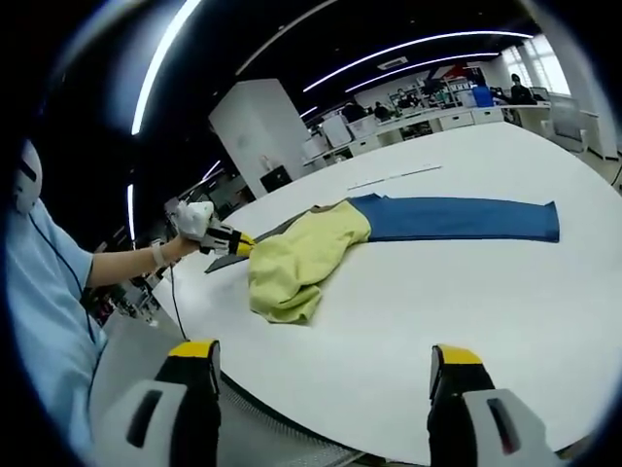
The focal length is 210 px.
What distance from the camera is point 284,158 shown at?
105.46 inches

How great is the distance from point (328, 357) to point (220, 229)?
1.172ft

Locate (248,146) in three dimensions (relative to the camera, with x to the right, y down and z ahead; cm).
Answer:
(-112.8, -158.2, 273.5)

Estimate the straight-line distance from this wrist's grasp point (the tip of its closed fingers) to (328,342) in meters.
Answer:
0.087

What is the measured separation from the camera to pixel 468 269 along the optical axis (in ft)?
0.591

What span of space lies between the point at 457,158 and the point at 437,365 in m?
0.568

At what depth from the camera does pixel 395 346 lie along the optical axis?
0.162 metres

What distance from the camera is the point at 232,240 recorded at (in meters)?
0.422

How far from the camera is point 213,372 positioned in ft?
0.234

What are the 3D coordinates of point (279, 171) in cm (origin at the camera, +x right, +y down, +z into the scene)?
(-58.0, -106.7, 264.7)

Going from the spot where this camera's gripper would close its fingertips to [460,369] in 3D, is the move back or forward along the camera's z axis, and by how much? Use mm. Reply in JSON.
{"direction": "back", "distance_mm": 61}

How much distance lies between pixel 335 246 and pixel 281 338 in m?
0.160

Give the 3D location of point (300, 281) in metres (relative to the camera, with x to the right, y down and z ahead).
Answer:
(-0.028, 0.045, 0.279)

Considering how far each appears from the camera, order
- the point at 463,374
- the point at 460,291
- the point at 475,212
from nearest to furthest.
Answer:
the point at 463,374 → the point at 460,291 → the point at 475,212

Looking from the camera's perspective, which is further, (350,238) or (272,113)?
(272,113)

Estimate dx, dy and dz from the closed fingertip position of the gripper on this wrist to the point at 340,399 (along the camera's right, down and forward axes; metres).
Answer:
(0.005, 0.073, 0.014)

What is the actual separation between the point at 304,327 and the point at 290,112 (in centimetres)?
353.7

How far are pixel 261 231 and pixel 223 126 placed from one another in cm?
314.6

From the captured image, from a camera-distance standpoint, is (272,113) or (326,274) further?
(272,113)

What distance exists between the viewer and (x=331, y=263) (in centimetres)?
30.2

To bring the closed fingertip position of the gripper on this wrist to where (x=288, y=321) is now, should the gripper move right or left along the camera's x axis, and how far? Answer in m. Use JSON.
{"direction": "left", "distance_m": 0.055}

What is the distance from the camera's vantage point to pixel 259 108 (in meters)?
2.376

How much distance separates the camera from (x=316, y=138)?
244.9 centimetres

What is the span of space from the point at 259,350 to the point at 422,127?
503.2cm

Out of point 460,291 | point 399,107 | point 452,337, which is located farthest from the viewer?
point 399,107

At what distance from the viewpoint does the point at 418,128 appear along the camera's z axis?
3686 mm

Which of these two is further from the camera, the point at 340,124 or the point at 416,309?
the point at 340,124
